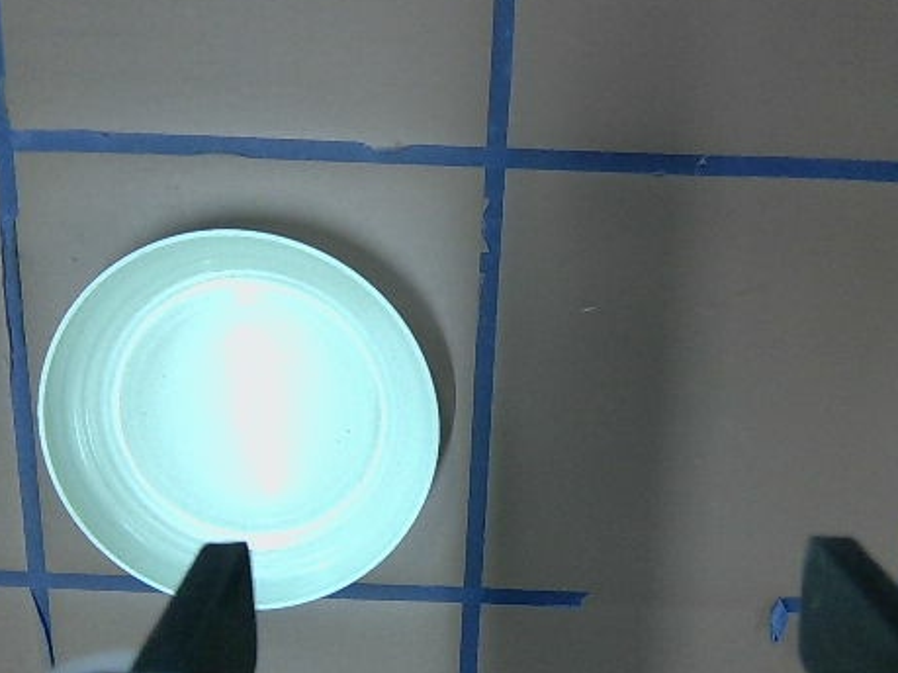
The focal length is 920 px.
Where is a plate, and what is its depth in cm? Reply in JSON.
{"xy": [237, 390], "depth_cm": 46.6}
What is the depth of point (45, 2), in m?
0.423
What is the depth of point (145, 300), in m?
0.447
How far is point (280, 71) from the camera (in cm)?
43.1
